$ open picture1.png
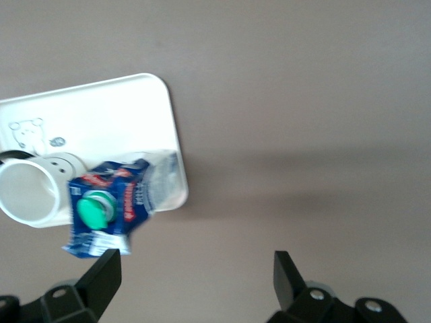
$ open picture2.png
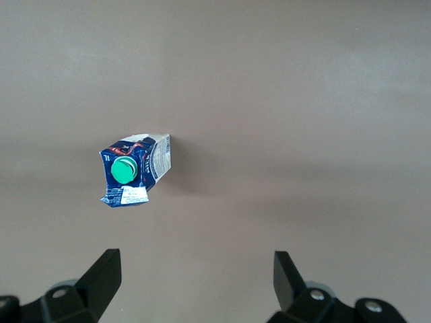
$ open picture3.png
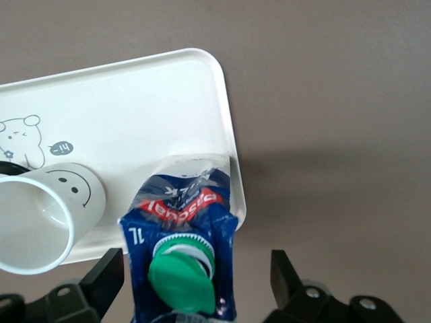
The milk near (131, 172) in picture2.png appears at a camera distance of 0.327 metres.
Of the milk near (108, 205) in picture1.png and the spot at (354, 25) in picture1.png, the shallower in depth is the milk near (108, 205) in picture1.png.
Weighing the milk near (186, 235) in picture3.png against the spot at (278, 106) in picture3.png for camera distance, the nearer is the milk near (186, 235) in picture3.png.
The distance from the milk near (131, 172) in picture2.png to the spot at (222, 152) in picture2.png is 0.236 metres.
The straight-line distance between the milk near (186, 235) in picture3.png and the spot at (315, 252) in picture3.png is 0.269 metres.
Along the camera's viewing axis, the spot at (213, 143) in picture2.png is 0.523 metres out.
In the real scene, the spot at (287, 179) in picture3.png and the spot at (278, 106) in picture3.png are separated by 0.088 metres, point to point.
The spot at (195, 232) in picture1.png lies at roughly 0.457 metres from the camera.
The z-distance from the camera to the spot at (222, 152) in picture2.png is 0.528 metres.
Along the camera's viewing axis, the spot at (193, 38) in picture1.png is 0.386 metres out.
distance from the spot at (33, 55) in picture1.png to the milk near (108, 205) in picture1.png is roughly 0.327 metres
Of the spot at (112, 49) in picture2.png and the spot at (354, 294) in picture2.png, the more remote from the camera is the spot at (354, 294) in picture2.png.
